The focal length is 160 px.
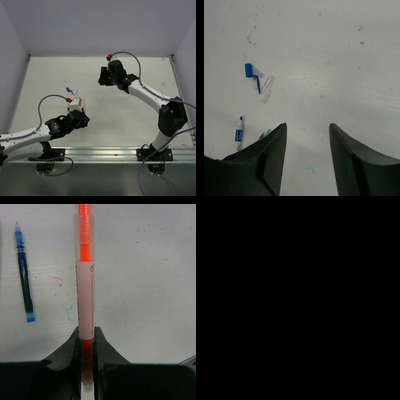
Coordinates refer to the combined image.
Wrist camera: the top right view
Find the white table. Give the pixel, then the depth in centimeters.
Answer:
[371, 81], 28.3 centimeters

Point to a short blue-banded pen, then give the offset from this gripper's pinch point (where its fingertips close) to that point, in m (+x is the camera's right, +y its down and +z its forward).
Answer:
[239,133], offset (-0.153, 0.063, 0.231)

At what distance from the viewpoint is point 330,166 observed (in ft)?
1.00

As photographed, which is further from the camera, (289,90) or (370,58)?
(289,90)

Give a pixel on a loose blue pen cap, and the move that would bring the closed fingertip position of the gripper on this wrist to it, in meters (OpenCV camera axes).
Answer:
(249,69), offset (-0.128, -0.085, 0.231)

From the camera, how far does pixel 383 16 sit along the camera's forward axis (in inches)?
11.08

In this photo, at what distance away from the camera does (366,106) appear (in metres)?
0.28

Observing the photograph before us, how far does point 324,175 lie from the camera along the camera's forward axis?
307 mm

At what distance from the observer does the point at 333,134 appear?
0.414ft

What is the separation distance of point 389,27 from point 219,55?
1.335 feet

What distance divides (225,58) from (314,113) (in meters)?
0.28

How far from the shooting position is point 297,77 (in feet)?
1.12

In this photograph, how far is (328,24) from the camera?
32.2 cm

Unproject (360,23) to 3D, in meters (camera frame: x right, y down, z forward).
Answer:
(0.109, -0.139, 0.297)

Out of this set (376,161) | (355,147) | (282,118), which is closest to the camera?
(376,161)

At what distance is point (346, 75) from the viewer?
301mm

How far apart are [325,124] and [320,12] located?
8.93 inches

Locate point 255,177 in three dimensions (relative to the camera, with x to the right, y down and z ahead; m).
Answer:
(-0.019, 0.032, 0.065)

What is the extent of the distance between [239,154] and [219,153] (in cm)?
40.1

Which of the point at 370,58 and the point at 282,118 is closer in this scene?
the point at 370,58
